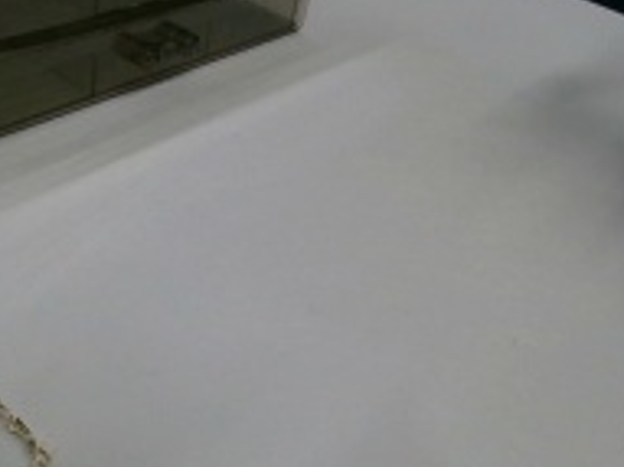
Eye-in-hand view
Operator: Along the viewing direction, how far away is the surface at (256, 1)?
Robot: 36.1 centimeters
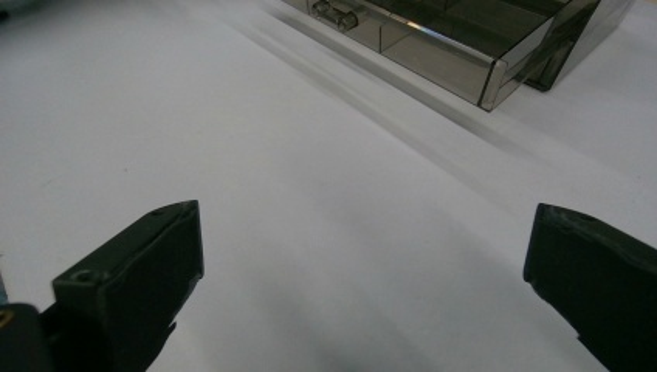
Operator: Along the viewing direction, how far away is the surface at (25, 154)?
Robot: 21.6 centimeters
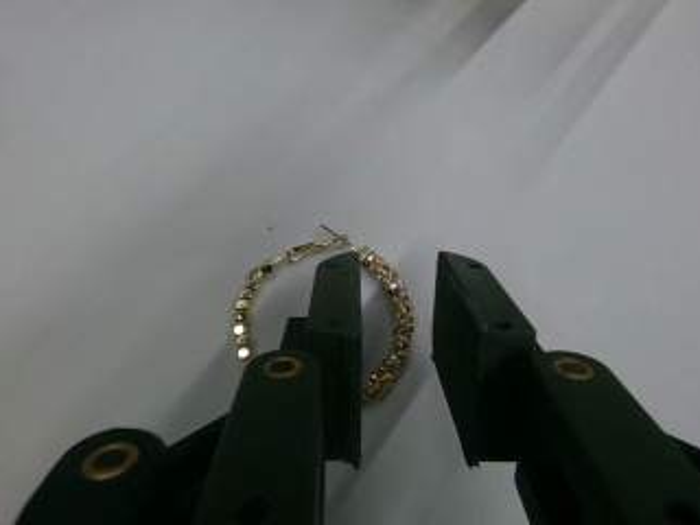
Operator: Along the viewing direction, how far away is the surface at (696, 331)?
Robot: 12.7 centimeters
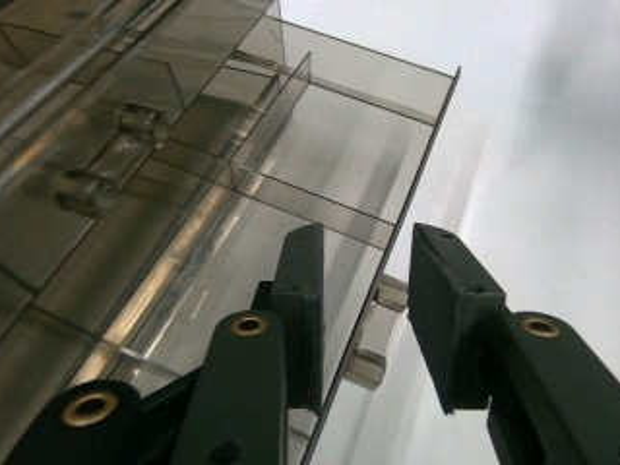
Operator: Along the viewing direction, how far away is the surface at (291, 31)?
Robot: 19.0 centimeters
